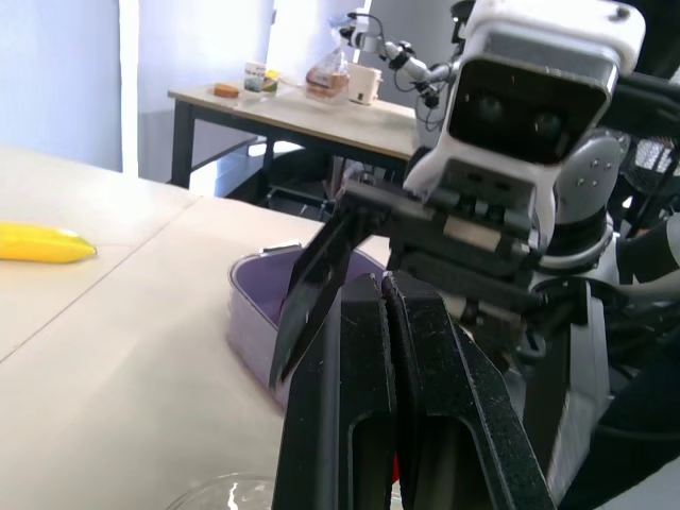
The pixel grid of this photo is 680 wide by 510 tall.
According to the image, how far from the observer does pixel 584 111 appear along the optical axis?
11.5cm

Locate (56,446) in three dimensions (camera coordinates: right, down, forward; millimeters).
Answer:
(-174, 116, 252)

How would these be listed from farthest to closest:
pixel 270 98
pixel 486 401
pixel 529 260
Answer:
pixel 270 98 → pixel 529 260 → pixel 486 401

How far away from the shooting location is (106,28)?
3.305 ft

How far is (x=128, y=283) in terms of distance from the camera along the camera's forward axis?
40.9 cm

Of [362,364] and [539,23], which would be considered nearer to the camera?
[362,364]

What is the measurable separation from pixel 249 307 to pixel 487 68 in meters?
0.239

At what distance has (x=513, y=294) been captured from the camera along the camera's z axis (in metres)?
0.144

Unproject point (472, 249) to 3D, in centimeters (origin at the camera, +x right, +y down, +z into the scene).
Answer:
(4.5, -0.3, 14.2)

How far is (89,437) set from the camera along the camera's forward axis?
0.262m

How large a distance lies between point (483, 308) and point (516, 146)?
0.186 feet

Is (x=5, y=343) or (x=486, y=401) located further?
(x=5, y=343)

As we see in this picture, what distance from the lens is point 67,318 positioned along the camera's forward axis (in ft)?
1.144

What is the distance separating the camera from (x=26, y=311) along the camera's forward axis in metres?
0.345

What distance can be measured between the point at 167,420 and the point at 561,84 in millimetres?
296

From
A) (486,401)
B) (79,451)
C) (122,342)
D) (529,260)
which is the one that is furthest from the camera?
(122,342)

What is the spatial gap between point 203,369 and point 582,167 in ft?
0.979

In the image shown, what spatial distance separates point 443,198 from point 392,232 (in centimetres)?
2.1

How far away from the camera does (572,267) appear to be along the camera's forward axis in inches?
11.49

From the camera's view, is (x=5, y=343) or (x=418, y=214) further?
(x=5, y=343)

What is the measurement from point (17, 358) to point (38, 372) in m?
0.022

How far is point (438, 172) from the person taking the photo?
0.147 meters

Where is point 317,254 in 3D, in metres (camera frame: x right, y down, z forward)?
(-0.008, -0.001, 0.144)
